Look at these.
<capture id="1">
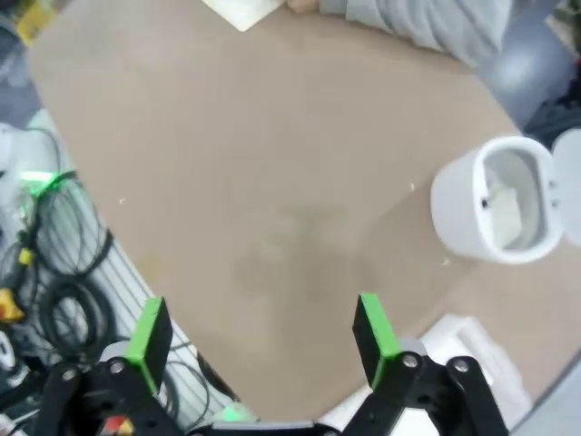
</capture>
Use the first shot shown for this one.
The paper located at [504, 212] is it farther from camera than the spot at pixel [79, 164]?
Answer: No
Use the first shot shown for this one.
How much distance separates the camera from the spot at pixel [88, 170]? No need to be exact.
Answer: 47 centimetres
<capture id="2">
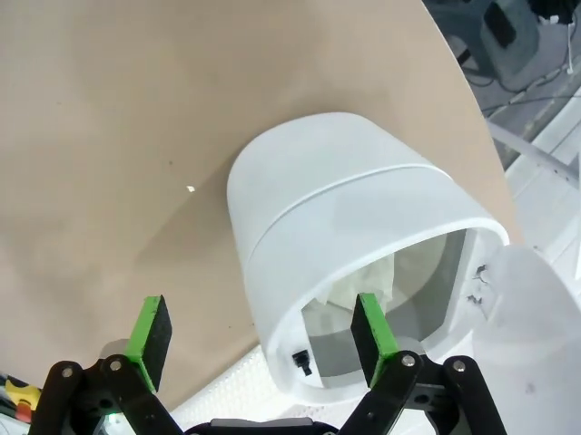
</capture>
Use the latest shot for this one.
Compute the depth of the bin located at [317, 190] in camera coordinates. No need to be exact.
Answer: 14 centimetres
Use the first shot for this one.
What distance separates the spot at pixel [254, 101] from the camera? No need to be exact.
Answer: 45 centimetres
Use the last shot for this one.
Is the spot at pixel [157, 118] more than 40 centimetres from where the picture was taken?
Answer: No
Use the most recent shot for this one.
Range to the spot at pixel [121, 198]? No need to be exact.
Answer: 21 centimetres
